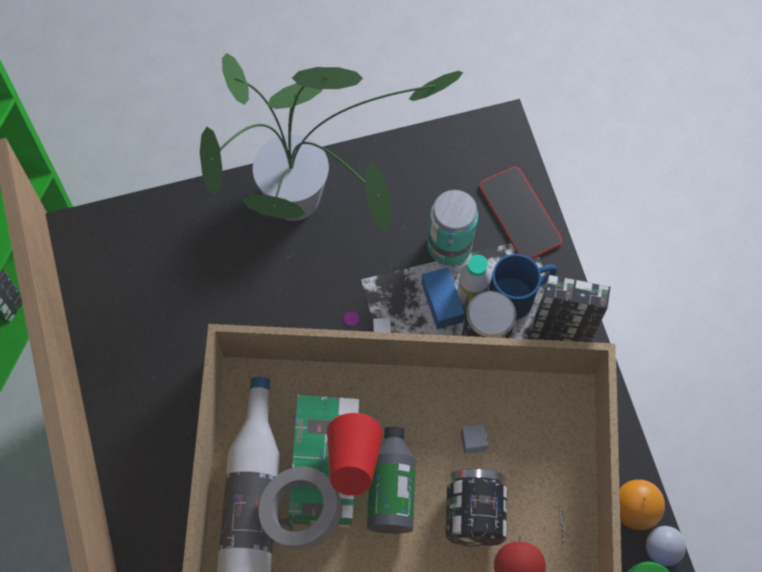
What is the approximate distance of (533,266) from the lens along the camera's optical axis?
1.920m

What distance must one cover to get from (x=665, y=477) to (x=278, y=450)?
46.39 inches

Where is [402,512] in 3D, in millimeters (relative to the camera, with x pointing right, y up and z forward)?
(30, -324, 1792)

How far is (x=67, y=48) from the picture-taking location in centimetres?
315.0

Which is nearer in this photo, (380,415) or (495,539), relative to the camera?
(495,539)

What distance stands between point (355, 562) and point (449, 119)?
75.9cm

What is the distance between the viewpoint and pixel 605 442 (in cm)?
182.1

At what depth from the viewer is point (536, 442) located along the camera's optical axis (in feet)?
6.230

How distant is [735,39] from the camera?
3.184 meters

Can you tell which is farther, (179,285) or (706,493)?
(706,493)

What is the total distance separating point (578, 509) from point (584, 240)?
47.50 inches

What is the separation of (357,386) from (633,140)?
4.640 ft

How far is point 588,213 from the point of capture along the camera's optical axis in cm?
299.4

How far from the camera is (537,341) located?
183.6 cm

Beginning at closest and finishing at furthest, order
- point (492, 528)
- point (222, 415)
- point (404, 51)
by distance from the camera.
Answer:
1. point (492, 528)
2. point (222, 415)
3. point (404, 51)

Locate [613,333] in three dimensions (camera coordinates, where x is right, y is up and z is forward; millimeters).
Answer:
(537, -109, 2879)

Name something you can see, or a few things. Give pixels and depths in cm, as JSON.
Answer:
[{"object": "coin", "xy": [351, 319], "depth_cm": 197.2}, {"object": "jar", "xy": [452, 227], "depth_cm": 188.2}]

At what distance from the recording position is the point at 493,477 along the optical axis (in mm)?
1797
